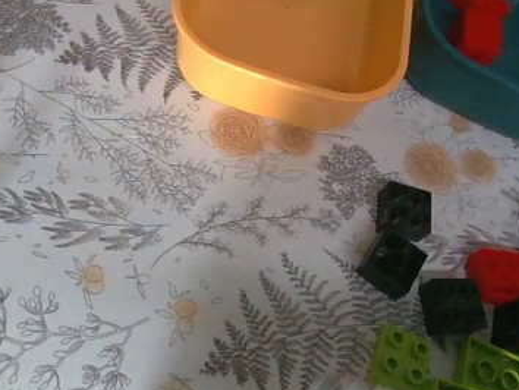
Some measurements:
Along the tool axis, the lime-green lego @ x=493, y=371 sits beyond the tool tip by 181 mm.
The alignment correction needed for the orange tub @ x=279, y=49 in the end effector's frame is 28 mm to the right and 60 mm down.
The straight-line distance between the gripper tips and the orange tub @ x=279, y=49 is 370 mm.
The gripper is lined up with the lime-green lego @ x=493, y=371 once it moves 153 mm to the right and 208 mm down.
